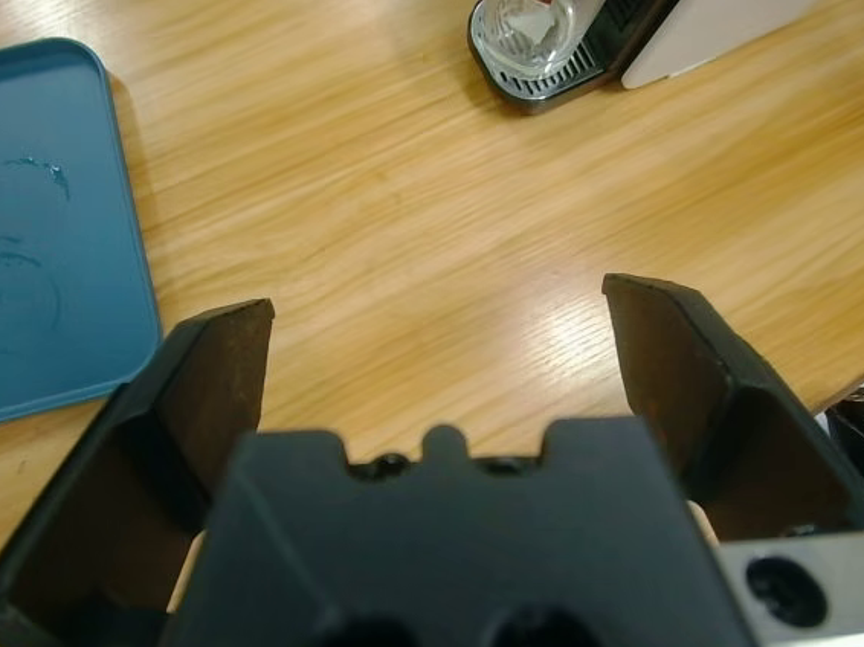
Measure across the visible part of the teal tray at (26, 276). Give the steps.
Actual size ≈ 23.8 cm
Opposite edges: (47, 40), (47, 409)
Size in the image = 409 - 40 = 369 px
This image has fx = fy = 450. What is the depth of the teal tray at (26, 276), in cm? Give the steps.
Depth = focal length · actual size / size in the image = 450 · 23.8 / 369 = 29.0 cm
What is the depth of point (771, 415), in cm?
7.2
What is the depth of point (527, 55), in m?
0.285
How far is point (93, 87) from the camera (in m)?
0.295
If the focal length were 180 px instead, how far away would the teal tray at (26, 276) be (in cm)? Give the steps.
Depth = focal length · actual size / size in the image = 180 · 23.8 / 369 = 11.6 cm
